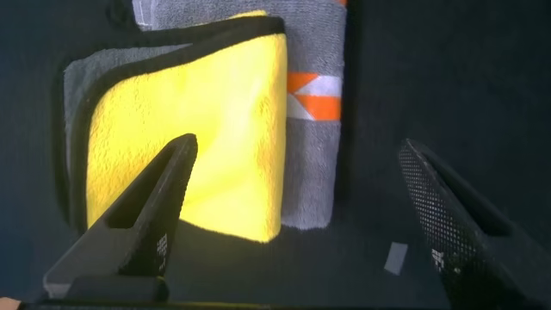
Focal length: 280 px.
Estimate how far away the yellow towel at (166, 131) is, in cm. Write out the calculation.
Real size: about 12.4 cm
Edges: (91, 127), (284, 138)
Apparent size = sqrt((284 - 91)^2 + (138 - 127)^2) = 193 px
Distance from the camera = focal length * real size / apparent size = 280 * 12.4 / 193 = 18.0 cm
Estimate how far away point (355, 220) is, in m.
0.248
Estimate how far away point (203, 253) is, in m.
0.288
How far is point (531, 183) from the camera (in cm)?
21.5
